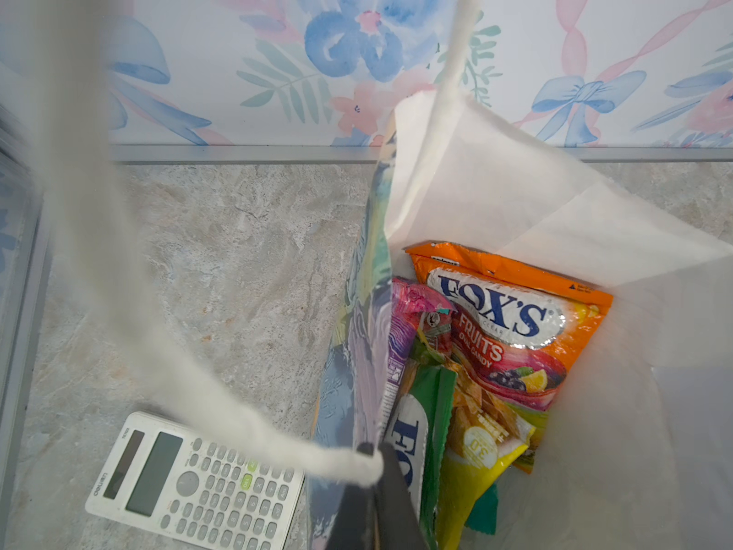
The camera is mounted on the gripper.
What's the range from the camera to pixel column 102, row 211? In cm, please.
35.5 centimetres.
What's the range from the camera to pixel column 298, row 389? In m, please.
0.321 metres.
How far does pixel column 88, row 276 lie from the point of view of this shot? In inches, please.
13.2 inches.
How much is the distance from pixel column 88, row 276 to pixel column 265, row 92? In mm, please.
262 millimetres.
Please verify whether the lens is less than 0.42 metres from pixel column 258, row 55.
Yep.
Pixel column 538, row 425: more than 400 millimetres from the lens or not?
Nope.
